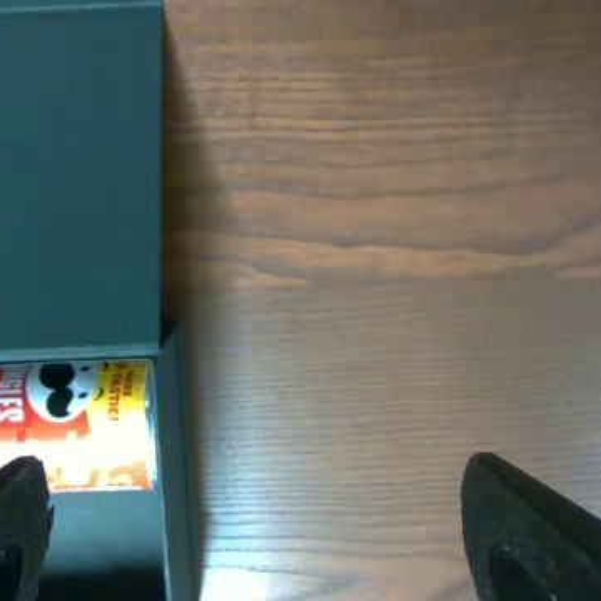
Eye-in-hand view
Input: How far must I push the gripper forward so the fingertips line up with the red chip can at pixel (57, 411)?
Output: 12.2 cm
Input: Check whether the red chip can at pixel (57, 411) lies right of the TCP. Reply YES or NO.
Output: NO
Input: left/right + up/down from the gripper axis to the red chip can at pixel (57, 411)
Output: 8.4 cm left, 7.2 cm down
